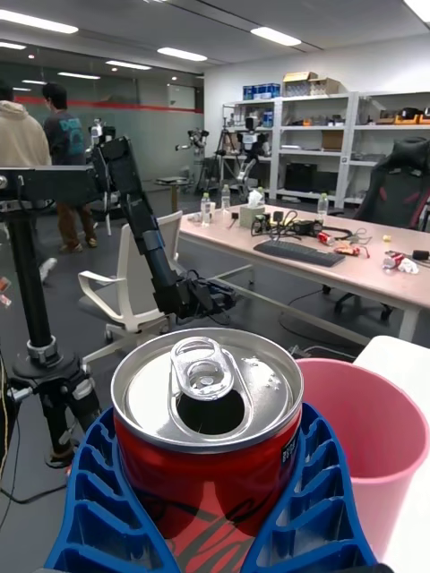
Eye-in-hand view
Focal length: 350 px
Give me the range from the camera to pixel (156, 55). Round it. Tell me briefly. Roughly 667 cm from the viewpoint.
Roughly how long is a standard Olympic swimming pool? 50 metres
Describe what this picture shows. A blue gripper holds an opened red and silver drink can beside a pink bin, in a workspace with a black robot arm, a long cluttered table, chairs, shelves and two people in the background.
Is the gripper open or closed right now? The blue gripper fingers are partly open, with an object held between them.
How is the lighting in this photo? The room is brightly and fairly evenly lit by ceiling lights.
